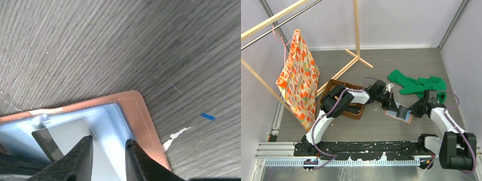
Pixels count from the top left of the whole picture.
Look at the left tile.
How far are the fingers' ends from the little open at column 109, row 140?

1.2 cm

